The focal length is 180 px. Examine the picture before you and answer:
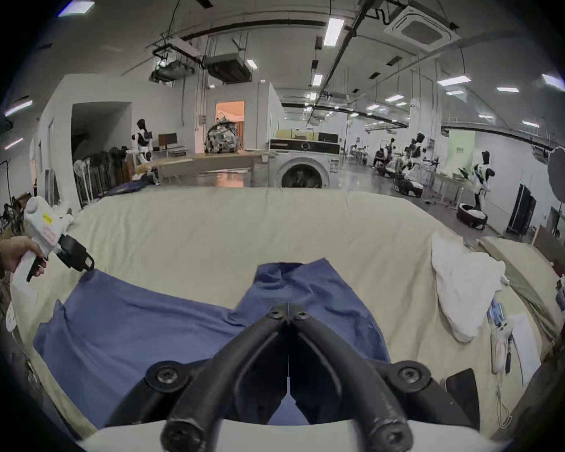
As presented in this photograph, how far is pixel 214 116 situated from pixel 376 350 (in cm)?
719.7

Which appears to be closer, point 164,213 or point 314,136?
point 164,213

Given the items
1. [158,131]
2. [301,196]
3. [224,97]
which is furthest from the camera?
[224,97]

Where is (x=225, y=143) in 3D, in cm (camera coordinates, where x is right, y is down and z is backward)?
(-43.1, -61.2, -117.6)

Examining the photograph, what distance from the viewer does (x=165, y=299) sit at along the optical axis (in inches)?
10.32

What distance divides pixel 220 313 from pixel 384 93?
30.982ft

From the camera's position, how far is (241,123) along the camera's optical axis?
18.396 feet

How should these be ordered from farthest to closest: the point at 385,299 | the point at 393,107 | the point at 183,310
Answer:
the point at 393,107 → the point at 385,299 → the point at 183,310

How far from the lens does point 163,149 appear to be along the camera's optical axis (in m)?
4.28

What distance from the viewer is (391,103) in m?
5.63

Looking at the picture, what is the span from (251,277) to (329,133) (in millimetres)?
7931

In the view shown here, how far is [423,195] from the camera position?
358.2 cm

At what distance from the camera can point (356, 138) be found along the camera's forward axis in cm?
652.3

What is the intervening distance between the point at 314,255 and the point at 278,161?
3.769ft

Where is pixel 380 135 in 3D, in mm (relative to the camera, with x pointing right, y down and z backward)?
(4148, -3849, -6042)

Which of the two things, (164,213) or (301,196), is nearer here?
(164,213)

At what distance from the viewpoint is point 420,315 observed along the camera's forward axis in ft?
0.76

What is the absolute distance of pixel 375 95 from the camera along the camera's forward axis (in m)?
5.87

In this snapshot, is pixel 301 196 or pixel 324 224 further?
pixel 301 196

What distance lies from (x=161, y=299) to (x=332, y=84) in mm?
9185

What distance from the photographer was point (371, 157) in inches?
259.52

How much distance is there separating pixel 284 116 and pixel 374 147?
14.022 ft

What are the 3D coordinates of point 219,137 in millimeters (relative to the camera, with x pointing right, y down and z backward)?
(-482, -667, -1162)
